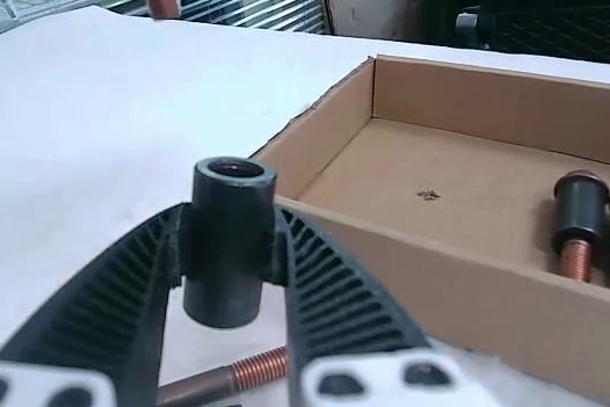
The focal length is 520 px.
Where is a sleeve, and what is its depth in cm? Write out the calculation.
Pixel: (230, 197)
Endpoints: (222, 328), (230, 157)
Size in the image = √((230 − 222)² + (328 − 157)²) = 171 px
Physical size ≈ 3.9 cm
Distance from the camera = focal length × physical size ÷ size in the image = 520 × 3.9 ÷ 171 = 11.9 cm
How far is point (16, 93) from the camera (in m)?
0.478
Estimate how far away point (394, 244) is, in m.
0.183
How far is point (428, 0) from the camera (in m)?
1.287
